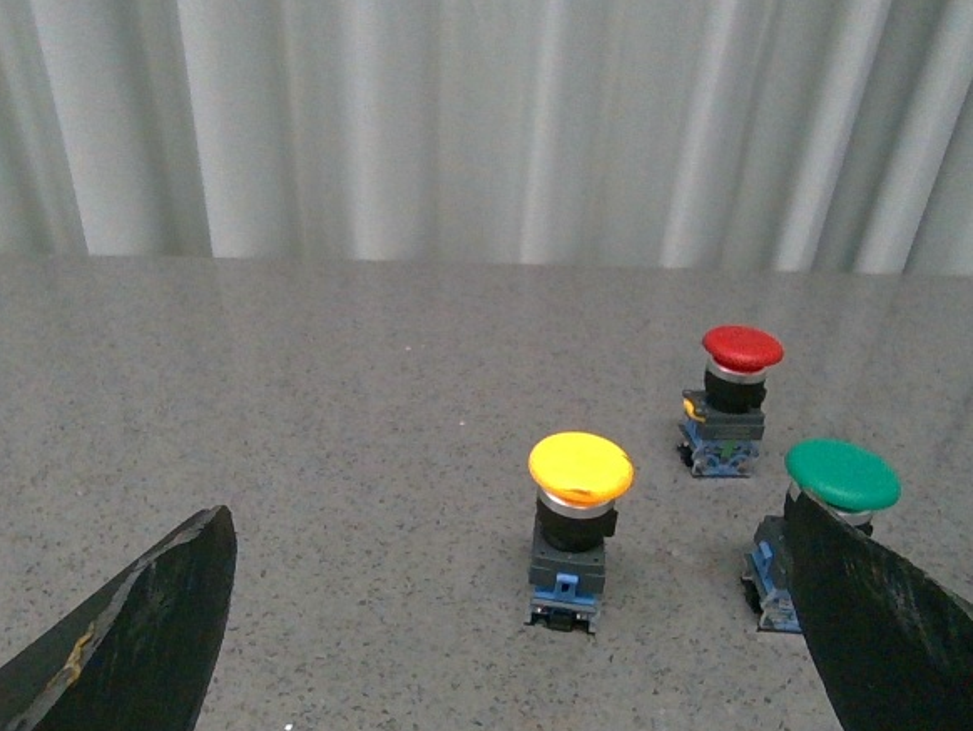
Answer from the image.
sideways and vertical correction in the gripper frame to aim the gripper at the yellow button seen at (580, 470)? right by 4.3 cm, then down by 8.5 cm
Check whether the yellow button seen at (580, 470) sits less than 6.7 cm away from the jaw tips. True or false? false
